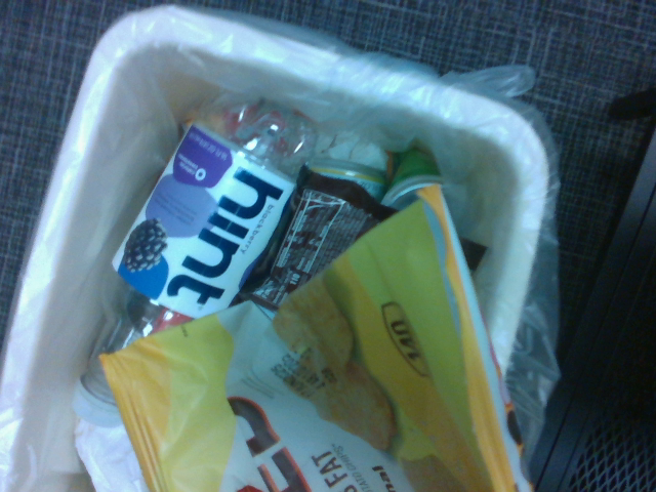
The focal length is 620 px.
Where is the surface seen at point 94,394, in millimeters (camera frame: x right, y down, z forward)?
(-132, 87, 353)

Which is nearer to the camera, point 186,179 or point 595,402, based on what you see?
point 186,179

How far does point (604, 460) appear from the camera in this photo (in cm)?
54.0

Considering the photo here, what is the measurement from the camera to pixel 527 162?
0.890 ft

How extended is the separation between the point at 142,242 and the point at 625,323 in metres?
0.406

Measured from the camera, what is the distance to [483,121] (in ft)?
0.891

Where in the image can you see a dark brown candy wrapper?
(309,241)

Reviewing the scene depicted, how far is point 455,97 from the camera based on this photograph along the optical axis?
0.271 metres

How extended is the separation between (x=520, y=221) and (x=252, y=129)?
5.65 inches

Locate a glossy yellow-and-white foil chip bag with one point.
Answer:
[359, 411]

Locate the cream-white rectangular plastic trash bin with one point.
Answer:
[513,154]

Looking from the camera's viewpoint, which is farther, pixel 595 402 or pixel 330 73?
pixel 595 402

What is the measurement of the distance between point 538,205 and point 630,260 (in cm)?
29.3

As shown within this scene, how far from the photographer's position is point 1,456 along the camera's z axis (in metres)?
0.296

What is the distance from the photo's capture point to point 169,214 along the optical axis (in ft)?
1.049

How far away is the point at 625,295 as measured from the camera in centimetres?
52.2

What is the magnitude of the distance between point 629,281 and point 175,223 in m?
0.387

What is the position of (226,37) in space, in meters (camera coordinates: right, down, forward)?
(-0.044, -0.086, 0.265)

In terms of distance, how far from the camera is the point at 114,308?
0.358m
